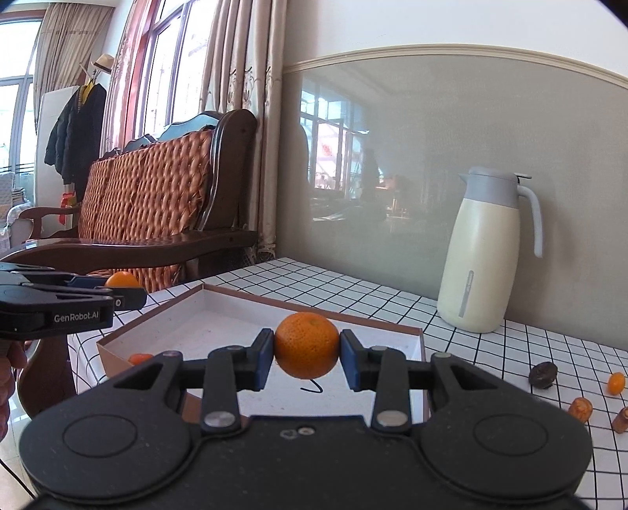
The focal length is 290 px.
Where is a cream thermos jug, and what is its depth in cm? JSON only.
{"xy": [485, 251], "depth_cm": 39.6}
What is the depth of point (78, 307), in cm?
12.2
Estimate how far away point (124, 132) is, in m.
1.54
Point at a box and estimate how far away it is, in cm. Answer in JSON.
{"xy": [421, 345], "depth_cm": 31.0}
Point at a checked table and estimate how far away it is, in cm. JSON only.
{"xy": [510, 341], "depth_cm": 39.3}
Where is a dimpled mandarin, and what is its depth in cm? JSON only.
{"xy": [307, 344], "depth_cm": 12.8}
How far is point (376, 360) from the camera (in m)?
0.10
